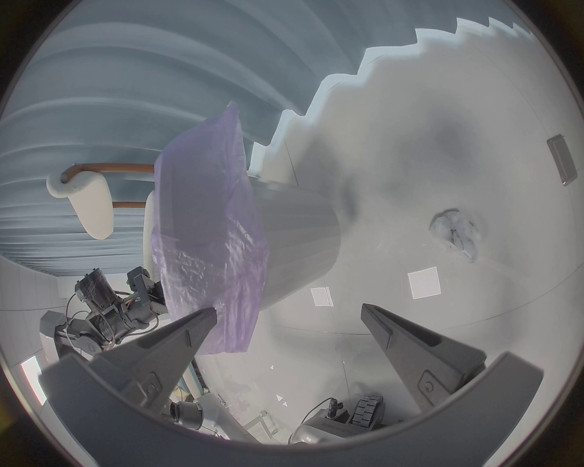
Prompt: Is the point at (x=283, y=98) located more distant from the camera compared to the point at (x=282, y=328)? Write 1 for yes and 0 for no.
Response: 0

Prompt: Of the two, the point at (x=330, y=302) and the point at (x=280, y=146), which one is farther back? Answer in a sentence.
Response: The point at (x=280, y=146) lies farther out.

Prompt: What distance separates the point at (x=271, y=378) from the camera? [centimetres] Tell me briefly.
Response: Around 69.7 cm.

Prompt: How far does the point at (x=281, y=321) lie from the point of view of this shot? [centimetres] Tell me briefly.
Response: 62.0 cm.

Prompt: Need depth of the point at (x=341, y=190) from the camera. [centimetres] Answer in a sentence.
Response: That's 43.8 cm.

Prompt: What's the straight distance from the point at (x=341, y=190) over to the point at (x=282, y=328)? [centimetres] Answer in a sentence.
Response: They're about 59.3 cm apart.

Prompt: Judging from the image, how far is the point at (x=281, y=321) from the point at (x=283, y=98)? [centimetres] Tell me briefly.
Response: approx 82.3 cm

